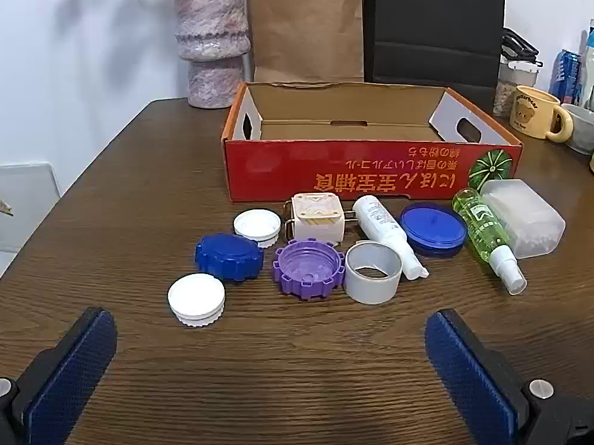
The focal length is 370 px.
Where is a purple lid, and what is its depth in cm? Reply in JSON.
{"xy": [306, 270], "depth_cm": 27.2}
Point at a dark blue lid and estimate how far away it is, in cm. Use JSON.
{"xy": [227, 256], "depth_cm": 26.7}
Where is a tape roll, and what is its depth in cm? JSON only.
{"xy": [372, 291], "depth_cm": 25.1}
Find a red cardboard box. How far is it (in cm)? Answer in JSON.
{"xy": [408, 154], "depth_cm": 34.2}
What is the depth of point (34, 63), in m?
0.691
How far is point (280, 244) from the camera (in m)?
0.320
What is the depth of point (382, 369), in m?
0.210
